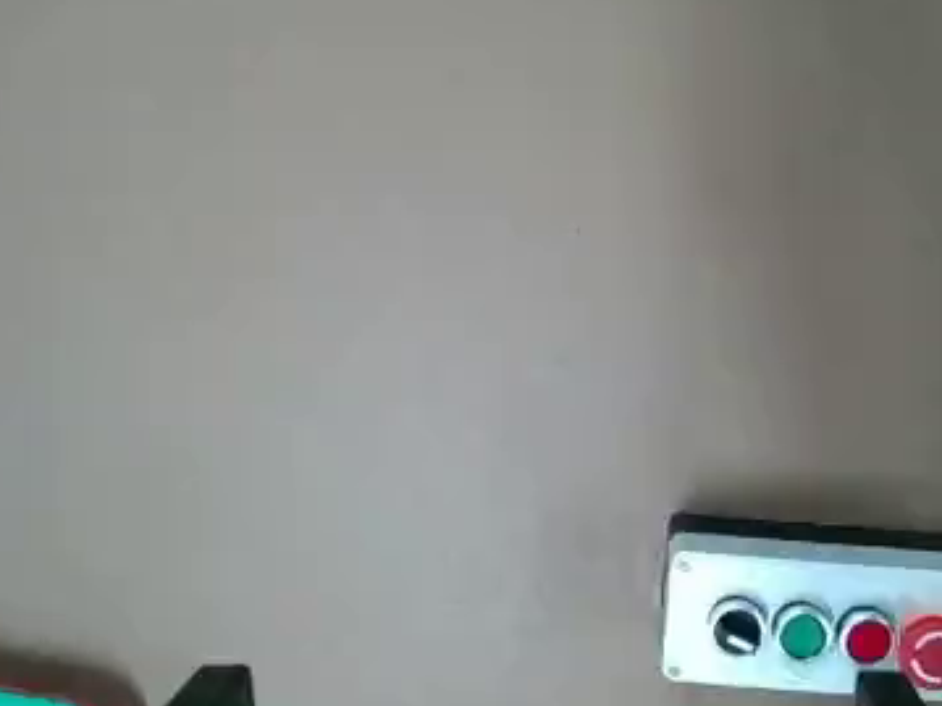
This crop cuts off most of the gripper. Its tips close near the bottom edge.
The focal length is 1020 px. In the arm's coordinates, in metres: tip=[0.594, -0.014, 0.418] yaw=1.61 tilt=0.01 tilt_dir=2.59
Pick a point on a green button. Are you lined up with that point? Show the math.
Green button: at (801, 636)
Where the gripper would land: (608, 359)
Error right in the image ~ 0.099 m
Error up in the image ~ -0.134 m
Image right, in the arm's axes = (cos(yaw), sin(yaw)) = (cos(1.61), sin(1.61)) = (-0.039, 0.999)
Image up, in the arm's axes = (-sin(yaw), cos(yaw)) = (-0.999, -0.039)
Move = error right * image right + error up * image up = 0.099 * (-0.039, 0.999) + (-0.134) * (-0.999, -0.039) = (0.130, 0.104) m
Target = tip + move = (0.594, -0.014) + (0.130, 0.104) = (0.724, 0.090) m
Length of the move = sqrt(0.130**2 + 0.104**2) = 0.166 m
Lined up (within 0.02 m)? 0.166 >= 0.02, so no
